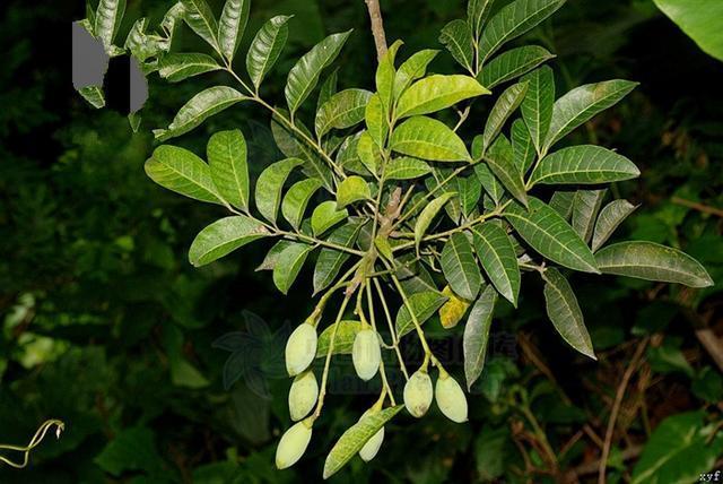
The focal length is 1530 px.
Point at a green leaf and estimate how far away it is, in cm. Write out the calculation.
Position in the image: (652, 264)
Edge pixels: (595, 253), (710, 276)
Apparent size = √((710 - 595)² + (276 - 253)²) = 117 px
True size ≈ 6.8 cm
Depth = focal length · true size / apparent size = 1530 · 6.8 / 117 = 88.9 cm
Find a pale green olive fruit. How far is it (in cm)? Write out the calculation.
Position in the image: (366, 354)
Edge pixels: (366, 380), (367, 328)
Apparent size = √((367 - 366)² + (380 - 328)²) = 52 px
True size ≈ 2.8 cm
Depth = focal length · true size / apparent size = 1530 · 2.8 / 52 = 82.4 cm
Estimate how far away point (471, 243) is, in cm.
91.0
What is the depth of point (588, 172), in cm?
85.9
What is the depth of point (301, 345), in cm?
84.4
